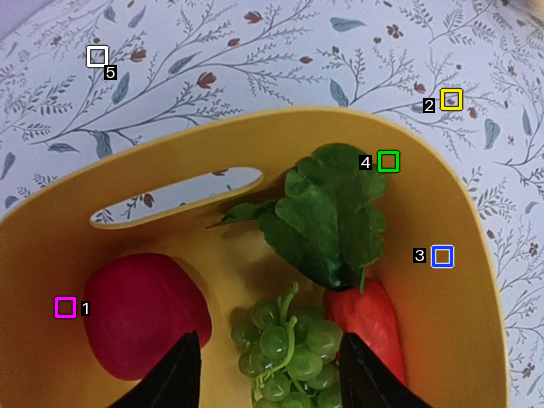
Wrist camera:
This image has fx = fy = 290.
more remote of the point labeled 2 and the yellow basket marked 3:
the point labeled 2
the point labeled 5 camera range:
219 mm
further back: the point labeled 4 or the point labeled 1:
the point labeled 1
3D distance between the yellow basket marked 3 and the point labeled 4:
43 mm
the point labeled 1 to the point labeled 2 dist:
318 mm
